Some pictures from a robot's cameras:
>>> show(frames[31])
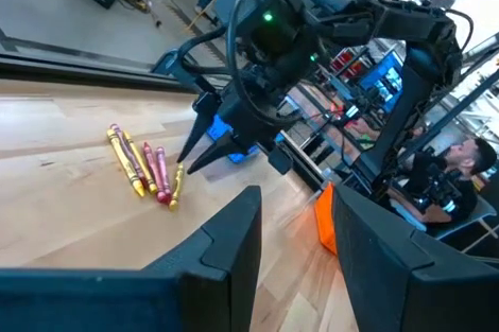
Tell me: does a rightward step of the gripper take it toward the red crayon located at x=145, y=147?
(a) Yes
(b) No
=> b
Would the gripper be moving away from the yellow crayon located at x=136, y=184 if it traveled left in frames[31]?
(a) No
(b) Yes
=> a
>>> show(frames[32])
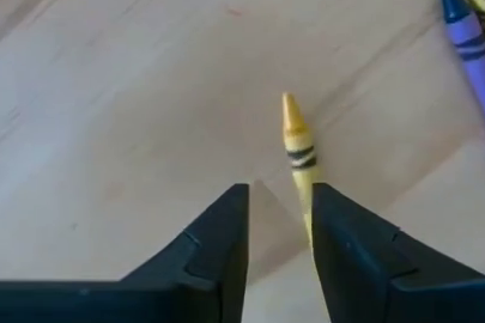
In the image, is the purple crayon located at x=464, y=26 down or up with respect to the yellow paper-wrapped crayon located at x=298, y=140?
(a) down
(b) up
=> b
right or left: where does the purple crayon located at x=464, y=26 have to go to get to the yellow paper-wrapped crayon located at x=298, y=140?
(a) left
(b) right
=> a
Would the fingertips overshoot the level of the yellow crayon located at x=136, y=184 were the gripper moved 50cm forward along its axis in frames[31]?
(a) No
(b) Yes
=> b
